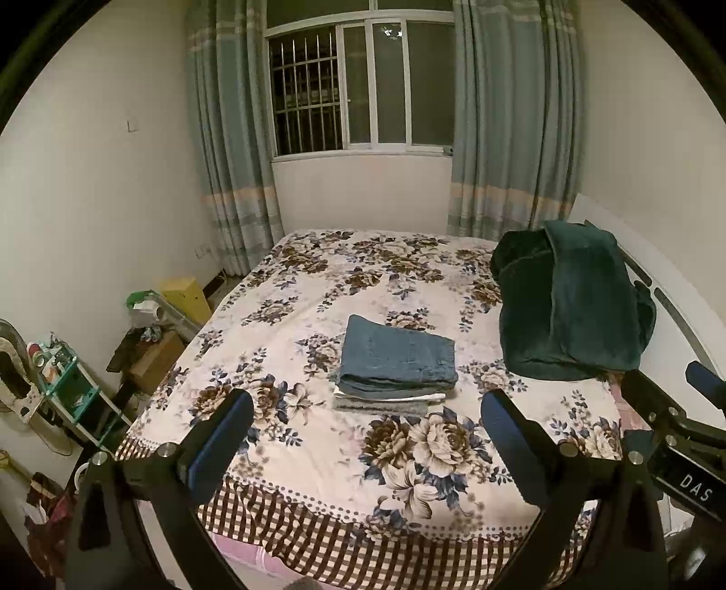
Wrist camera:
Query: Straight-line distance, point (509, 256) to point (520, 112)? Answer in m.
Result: 1.06 m.
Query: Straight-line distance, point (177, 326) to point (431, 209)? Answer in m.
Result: 1.87 m.
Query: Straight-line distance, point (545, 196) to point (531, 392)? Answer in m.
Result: 1.38 m.
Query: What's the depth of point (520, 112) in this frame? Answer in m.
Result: 1.20 m.
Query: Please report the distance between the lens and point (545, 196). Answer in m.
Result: 1.44 m.
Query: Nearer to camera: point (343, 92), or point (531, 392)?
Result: Point (531, 392).
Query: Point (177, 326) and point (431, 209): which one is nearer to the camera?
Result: Point (177, 326).
